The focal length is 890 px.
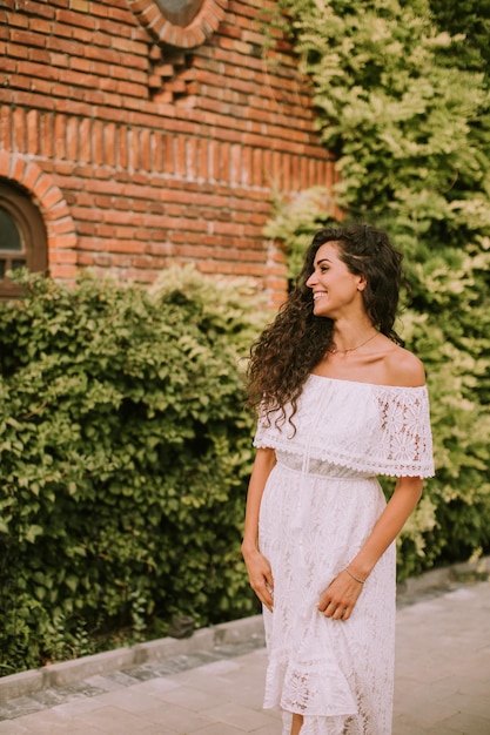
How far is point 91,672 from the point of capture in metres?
4.55

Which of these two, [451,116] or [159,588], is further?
[451,116]

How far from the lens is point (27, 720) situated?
3977 mm

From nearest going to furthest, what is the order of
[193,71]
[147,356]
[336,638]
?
[336,638] → [147,356] → [193,71]

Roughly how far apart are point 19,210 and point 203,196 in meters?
1.36

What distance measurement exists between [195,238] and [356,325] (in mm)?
3200

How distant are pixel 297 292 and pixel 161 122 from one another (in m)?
2.99

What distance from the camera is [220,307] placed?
5.53m

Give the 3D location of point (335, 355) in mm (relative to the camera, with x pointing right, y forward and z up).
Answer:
(306, 3018, 42)

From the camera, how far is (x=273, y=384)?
3014mm

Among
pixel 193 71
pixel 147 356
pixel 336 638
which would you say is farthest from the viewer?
pixel 193 71

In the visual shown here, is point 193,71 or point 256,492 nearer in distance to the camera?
point 256,492

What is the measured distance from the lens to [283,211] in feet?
21.2

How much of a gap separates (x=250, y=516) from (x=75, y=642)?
6.63 feet

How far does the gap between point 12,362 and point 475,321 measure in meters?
3.67

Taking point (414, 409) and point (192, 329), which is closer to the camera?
point (414, 409)

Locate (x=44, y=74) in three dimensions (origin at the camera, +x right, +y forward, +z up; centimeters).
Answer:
(-116, 517, 170)

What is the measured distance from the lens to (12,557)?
4.47 metres

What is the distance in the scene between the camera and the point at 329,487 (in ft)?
9.42

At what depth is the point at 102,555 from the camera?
4797mm

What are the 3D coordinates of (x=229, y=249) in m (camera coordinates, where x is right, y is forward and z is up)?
(-0.11, 6.24, 0.83)

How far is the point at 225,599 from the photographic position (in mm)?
5355

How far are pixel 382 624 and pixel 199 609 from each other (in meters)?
2.67
